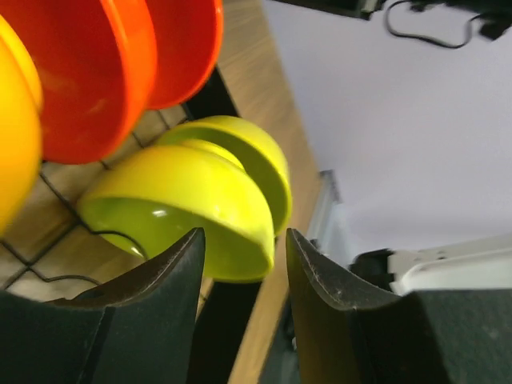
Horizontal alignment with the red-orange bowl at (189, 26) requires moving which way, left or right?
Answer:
Left!
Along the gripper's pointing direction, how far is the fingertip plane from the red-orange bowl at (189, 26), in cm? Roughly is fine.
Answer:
The red-orange bowl at (189, 26): 11 cm.
